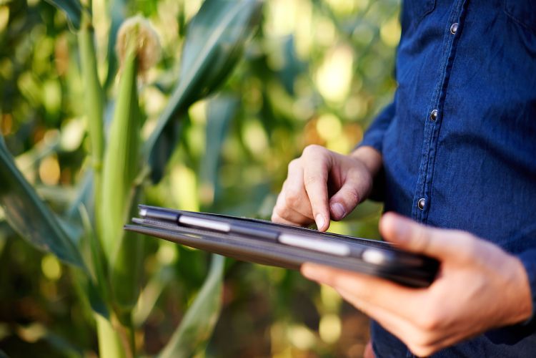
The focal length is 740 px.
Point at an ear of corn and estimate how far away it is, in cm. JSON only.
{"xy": [120, 160], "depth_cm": 81.6}
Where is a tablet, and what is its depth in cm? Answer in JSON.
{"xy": [283, 243], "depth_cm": 53.9}
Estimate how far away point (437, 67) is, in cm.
68.2
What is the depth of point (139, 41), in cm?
80.2
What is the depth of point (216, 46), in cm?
87.1
